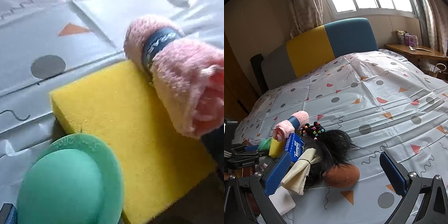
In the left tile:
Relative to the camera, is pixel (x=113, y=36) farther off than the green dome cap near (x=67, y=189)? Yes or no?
yes
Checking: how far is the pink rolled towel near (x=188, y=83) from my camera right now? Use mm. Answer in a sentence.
The pink rolled towel near (x=188, y=83) sits 116mm from the camera.
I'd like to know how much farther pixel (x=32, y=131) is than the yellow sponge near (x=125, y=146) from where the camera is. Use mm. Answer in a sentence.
The difference in camera distance, pixel (x=32, y=131) minus the yellow sponge near (x=125, y=146), is 31mm.
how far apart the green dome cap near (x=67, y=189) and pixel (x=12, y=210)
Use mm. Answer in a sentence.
Going straight from the green dome cap near (x=67, y=189) to pixel (x=12, y=210) covers 30mm.
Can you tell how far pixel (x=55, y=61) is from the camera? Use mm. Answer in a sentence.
Pixel (x=55, y=61) has a depth from the camera of 214mm.
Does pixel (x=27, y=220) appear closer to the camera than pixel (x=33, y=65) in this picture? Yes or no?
yes
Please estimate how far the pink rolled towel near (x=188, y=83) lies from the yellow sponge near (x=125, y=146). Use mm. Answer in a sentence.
Measured point to point, the pink rolled towel near (x=188, y=83) and the yellow sponge near (x=125, y=146) are 52mm apart.
